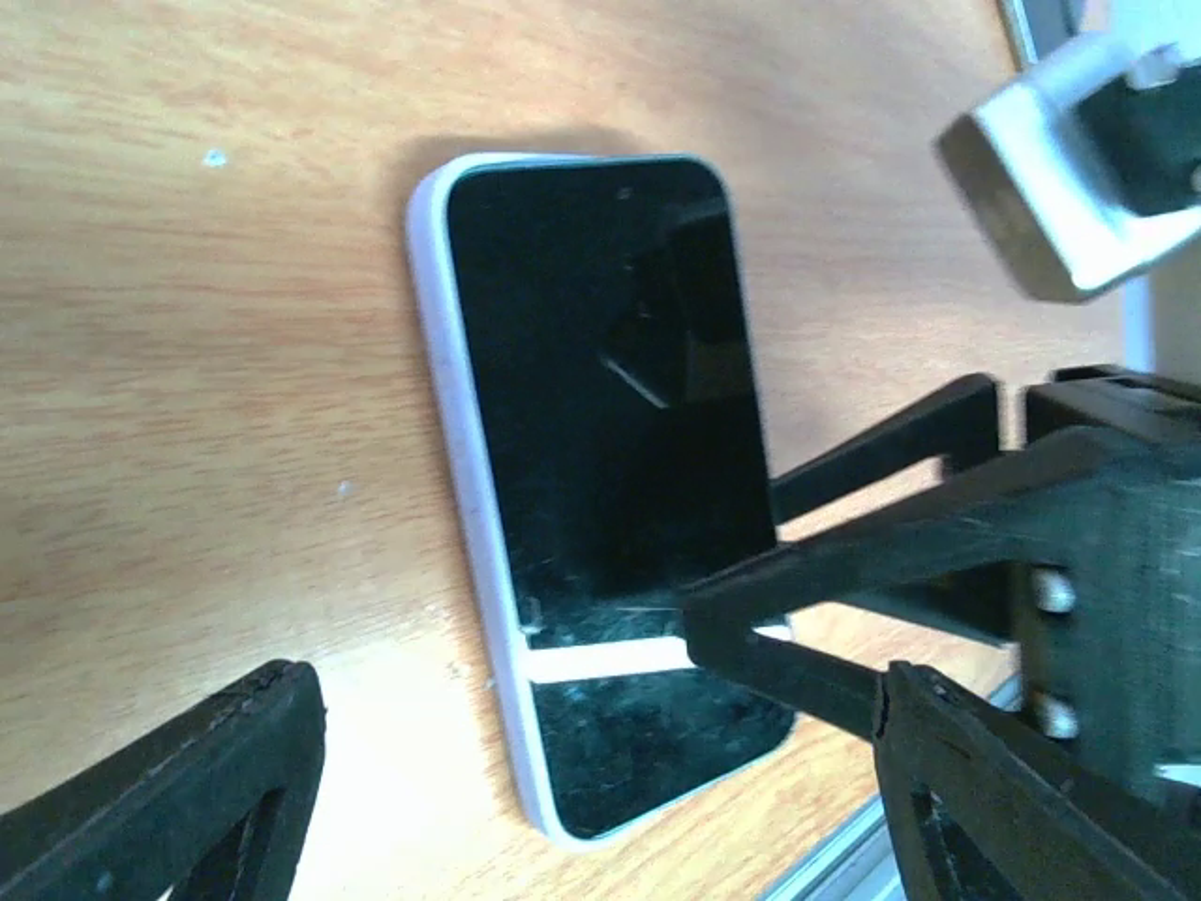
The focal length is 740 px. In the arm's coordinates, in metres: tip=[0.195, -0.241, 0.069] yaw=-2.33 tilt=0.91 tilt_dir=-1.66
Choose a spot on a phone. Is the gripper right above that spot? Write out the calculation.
Phone: at (577, 276)
Where the gripper would land: (369, 634)
Offset right in the image ~ 0.038 m
Offset up in the image ~ 0.075 m
Image right, in the arm's axes = (cos(yaw), sin(yaw)) = (cos(-2.33), sin(-2.33)) = (-0.688, -0.725)
Image up, in the arm's axes = (-sin(yaw), cos(yaw)) = (0.725, -0.688)
Move = offset right * image right + offset up * image up = 0.038 * (-0.688, -0.725) + 0.075 * (0.725, -0.688) = (0.028, -0.079) m
Goal = tip + move = (0.195, -0.241) + (0.028, -0.079) = (0.223, -0.320) m
Distance to move = sqrt(0.028**2 + (-0.079)**2) = 0.084 m
Lined up (within 0.02 m)? 0.084 >= 0.02, so no
